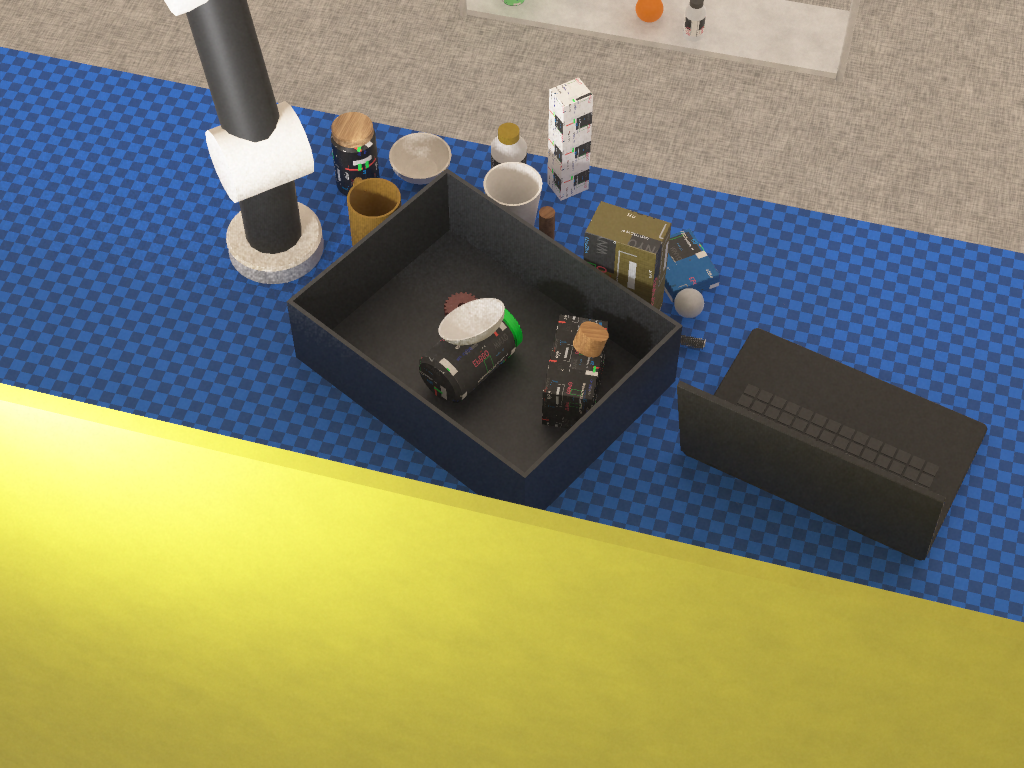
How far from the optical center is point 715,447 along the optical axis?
7.084 feet

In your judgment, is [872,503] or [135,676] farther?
[135,676]

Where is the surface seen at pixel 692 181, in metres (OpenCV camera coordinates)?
(0.376, -0.422, 3.674)

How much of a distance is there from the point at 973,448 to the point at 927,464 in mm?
66

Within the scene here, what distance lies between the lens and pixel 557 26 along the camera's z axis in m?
3.925

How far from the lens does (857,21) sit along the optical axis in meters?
3.950

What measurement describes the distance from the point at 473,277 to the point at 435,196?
123mm

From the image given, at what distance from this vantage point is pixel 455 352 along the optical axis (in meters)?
2.233

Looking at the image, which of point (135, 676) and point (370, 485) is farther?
point (135, 676)

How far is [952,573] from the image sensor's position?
213.8 cm

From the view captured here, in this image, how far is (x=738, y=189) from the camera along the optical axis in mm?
3661

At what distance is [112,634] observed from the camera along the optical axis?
2.292m

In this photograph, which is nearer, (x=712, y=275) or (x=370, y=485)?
(x=370, y=485)

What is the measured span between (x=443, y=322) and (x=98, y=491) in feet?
1.658

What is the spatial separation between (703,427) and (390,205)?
561mm

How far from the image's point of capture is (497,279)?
239.8 centimetres

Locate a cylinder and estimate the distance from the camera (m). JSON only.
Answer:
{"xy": [590, 339], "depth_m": 2.200}

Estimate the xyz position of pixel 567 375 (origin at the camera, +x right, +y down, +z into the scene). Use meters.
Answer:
(0.070, -0.011, 2.215)

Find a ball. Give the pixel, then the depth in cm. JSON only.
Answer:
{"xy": [689, 303], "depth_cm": 233.2}
